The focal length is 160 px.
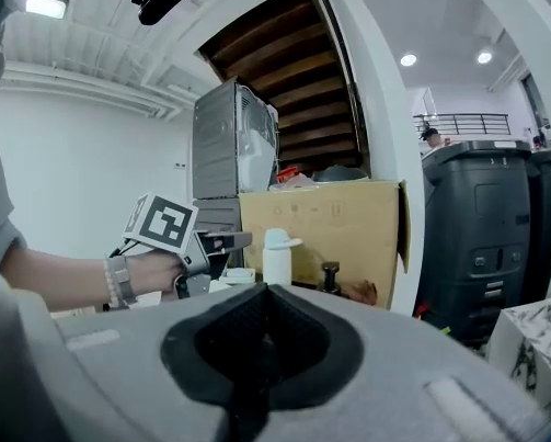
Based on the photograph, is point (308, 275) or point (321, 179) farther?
point (321, 179)

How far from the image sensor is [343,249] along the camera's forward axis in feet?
1.527

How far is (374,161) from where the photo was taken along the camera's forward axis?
1589 millimetres

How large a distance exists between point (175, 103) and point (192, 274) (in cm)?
268.6

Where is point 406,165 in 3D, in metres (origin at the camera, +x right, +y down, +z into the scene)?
(0.483, -0.189, 0.497)

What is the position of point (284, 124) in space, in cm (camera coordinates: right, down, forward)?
(12.5, -122.7, 189.7)

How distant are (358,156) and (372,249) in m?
2.150

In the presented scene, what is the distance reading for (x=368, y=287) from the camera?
0.385 m

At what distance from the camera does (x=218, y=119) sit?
96.9cm

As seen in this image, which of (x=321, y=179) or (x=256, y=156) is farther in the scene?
(x=321, y=179)

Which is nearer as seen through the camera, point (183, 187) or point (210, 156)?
point (210, 156)

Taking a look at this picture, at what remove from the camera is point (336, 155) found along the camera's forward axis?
2217 millimetres

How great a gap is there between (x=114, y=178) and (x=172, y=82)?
1518 mm

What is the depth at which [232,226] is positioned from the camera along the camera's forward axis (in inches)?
39.71

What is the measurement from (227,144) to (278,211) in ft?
2.281

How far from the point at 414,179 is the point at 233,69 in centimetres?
197.6

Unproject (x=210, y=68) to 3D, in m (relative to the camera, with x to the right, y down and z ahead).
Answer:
(-0.712, -1.690, 1.309)

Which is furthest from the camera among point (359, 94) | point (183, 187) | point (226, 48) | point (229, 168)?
point (183, 187)

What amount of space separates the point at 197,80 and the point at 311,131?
1.689 m

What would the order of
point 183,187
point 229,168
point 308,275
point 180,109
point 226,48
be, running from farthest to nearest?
1. point 183,187
2. point 180,109
3. point 226,48
4. point 229,168
5. point 308,275

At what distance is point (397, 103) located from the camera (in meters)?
0.466

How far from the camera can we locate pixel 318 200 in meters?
0.466

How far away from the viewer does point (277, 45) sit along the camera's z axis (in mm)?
1063
